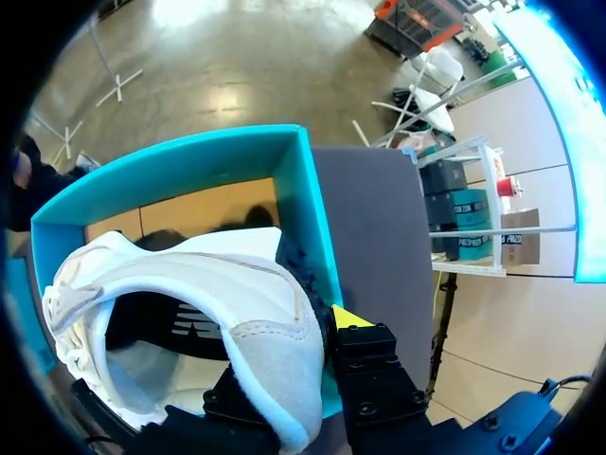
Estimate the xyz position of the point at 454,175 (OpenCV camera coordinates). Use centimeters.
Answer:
(98.2, -40.6, 112.5)

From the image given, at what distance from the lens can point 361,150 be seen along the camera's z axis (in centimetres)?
34.9

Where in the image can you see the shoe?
(190,283)

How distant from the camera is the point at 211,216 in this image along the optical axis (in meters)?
0.245

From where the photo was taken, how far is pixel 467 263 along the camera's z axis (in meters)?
1.027

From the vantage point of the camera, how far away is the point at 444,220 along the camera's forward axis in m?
1.161

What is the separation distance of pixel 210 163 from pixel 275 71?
1465 mm

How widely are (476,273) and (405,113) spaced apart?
1.158 metres

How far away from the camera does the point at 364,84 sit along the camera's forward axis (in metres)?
1.370

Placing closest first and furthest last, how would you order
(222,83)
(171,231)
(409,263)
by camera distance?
(171,231) < (409,263) < (222,83)

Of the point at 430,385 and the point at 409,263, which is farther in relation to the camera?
the point at 430,385

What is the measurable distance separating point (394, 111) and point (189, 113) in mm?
1634

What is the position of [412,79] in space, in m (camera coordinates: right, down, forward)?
(1.161, -1.862, 1.667)

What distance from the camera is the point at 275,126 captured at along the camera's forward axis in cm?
14.5

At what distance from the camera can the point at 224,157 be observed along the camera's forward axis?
166 millimetres

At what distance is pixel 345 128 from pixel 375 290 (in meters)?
1.248

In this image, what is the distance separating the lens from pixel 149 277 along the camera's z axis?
0.063 m

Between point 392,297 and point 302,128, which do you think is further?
point 392,297

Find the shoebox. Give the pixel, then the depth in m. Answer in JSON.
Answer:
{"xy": [190, 161], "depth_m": 0.148}
